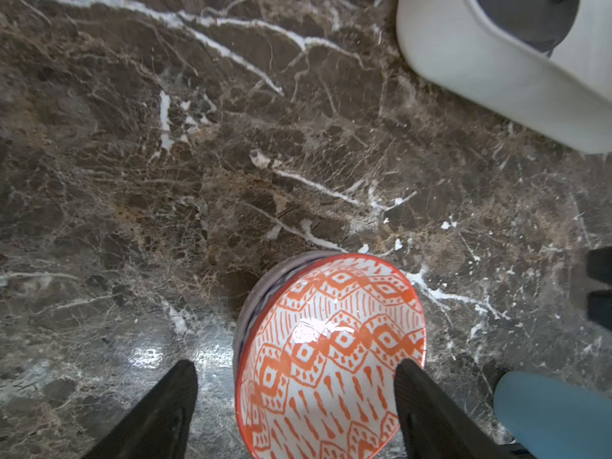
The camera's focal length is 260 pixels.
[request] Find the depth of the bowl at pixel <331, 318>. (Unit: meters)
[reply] 0.166 m from the camera.
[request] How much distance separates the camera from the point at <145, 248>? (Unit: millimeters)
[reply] Looks like 176 mm.
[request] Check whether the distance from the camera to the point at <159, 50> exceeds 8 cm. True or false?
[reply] true
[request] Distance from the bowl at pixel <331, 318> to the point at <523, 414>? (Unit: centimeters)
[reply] Looks like 25.7 cm.
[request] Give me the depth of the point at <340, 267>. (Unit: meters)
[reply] 0.145 m.
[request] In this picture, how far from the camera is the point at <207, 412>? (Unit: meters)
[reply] It's roughly 0.191 m from the lens.
